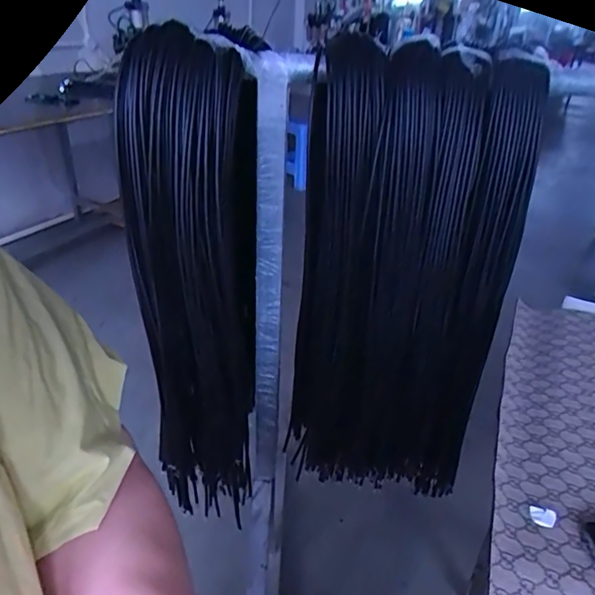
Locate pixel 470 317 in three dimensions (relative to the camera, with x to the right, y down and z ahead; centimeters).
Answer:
(25.0, 2.9, 73.5)

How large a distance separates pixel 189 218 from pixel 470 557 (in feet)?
3.102

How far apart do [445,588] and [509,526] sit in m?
0.801

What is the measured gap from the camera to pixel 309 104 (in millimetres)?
595

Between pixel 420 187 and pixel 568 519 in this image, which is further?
pixel 420 187

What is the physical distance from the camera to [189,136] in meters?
0.564

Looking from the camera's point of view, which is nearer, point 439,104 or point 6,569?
point 6,569

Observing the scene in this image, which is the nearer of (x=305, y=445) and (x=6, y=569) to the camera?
(x=6, y=569)

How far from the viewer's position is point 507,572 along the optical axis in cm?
36.6

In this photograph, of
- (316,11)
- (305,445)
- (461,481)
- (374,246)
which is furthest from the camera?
(316,11)

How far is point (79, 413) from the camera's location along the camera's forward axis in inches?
9.98

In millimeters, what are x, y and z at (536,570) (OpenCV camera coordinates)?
(172, 196, 367)

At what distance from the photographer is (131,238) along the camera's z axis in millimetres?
629

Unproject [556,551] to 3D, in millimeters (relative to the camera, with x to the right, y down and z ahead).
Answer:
(191, 187, 377)

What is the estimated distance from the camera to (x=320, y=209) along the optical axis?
641 mm

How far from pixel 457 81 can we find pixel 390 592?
1009 millimetres

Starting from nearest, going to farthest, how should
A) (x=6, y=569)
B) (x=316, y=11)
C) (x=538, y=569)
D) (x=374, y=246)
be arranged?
(x=6, y=569) → (x=538, y=569) → (x=374, y=246) → (x=316, y=11)

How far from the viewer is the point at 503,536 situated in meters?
0.389

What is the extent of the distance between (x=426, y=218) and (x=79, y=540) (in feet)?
1.621

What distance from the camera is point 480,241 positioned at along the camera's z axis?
0.653 meters

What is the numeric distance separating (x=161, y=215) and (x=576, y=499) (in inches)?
19.90

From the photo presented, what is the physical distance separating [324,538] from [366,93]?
3.121ft

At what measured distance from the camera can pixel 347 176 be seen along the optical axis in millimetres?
607
